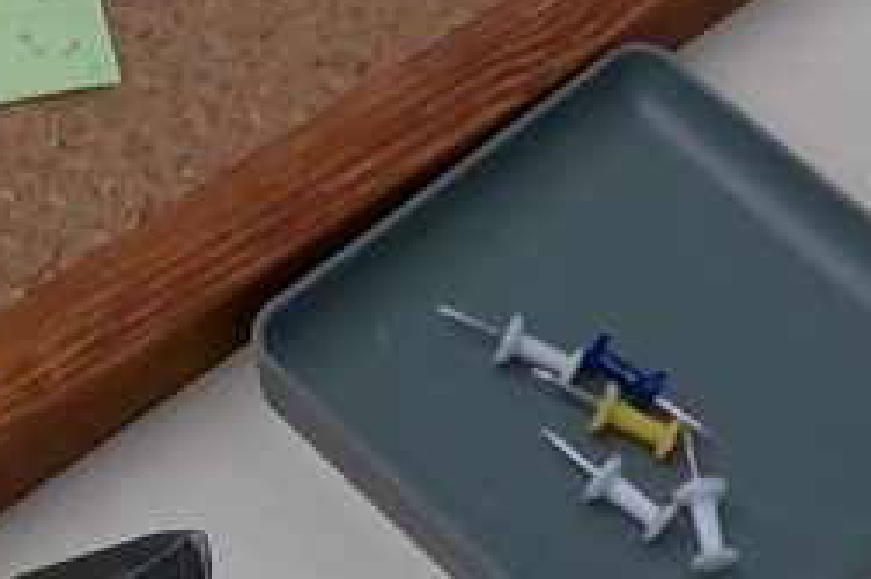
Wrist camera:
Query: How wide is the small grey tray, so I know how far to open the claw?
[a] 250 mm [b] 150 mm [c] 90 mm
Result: c
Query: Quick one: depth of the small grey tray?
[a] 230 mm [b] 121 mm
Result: a
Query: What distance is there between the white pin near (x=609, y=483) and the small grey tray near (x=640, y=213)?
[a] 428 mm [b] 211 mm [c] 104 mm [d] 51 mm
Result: d
